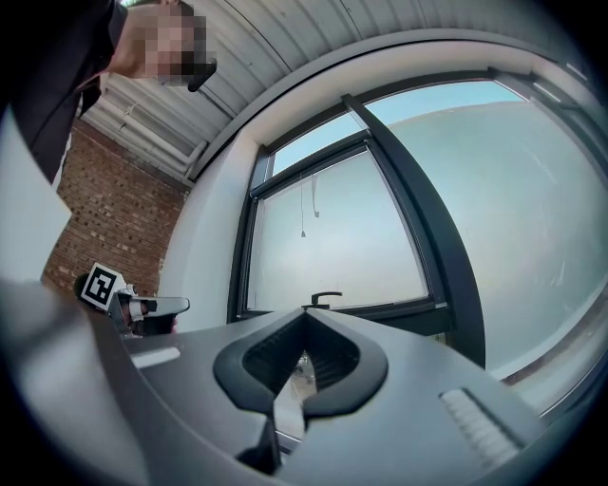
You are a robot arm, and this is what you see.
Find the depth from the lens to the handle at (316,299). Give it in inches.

20 inches

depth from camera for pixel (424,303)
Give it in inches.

11 inches

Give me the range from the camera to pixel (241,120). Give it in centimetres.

107 centimetres

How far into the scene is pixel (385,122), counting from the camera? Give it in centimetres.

66 centimetres

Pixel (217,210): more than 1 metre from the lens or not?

no

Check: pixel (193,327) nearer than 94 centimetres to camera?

yes

